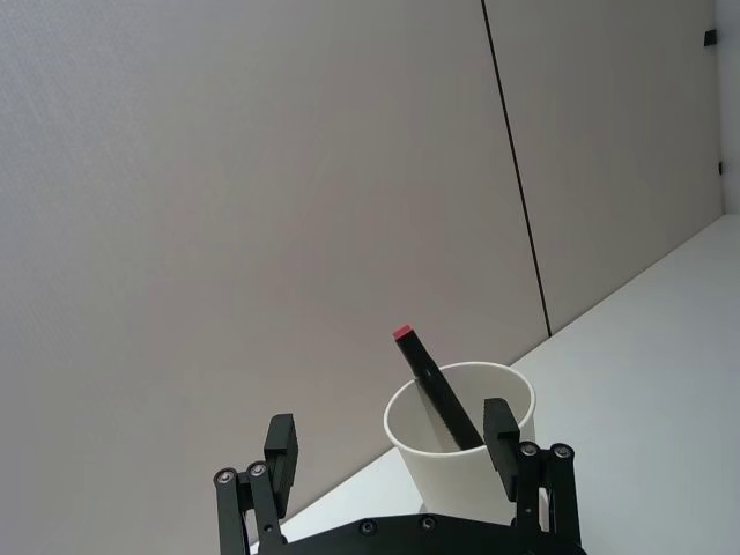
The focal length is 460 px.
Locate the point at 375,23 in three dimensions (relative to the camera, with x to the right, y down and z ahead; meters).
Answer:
(0.003, -0.203, 0.371)

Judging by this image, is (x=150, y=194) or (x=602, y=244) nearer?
(x=150, y=194)

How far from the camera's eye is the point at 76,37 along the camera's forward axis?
269 millimetres

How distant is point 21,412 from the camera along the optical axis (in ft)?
0.886

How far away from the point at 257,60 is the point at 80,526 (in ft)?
1.098

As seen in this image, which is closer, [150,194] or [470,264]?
[150,194]

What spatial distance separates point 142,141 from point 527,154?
1.192 feet

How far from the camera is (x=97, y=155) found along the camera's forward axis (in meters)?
0.280

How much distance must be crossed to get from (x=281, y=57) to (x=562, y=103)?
31.7cm

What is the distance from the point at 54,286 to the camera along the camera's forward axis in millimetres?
274

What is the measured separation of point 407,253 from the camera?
1.344 ft

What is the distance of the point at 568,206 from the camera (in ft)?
1.690

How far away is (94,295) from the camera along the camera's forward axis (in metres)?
0.285

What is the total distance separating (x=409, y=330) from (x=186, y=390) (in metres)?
0.163

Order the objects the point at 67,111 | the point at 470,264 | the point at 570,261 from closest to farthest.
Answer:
the point at 67,111 → the point at 470,264 → the point at 570,261

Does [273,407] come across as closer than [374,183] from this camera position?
Yes

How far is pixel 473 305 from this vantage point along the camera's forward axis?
45.6 cm

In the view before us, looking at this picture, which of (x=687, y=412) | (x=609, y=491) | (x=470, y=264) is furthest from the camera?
(x=470, y=264)

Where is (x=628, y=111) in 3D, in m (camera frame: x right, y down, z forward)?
(0.312, -0.194, 0.549)

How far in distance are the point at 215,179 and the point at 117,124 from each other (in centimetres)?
6.7

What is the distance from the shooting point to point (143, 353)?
0.303m

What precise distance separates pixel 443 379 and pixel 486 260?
198 mm

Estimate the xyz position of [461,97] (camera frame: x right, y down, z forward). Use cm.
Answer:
(8.4, -16.2, 42.5)
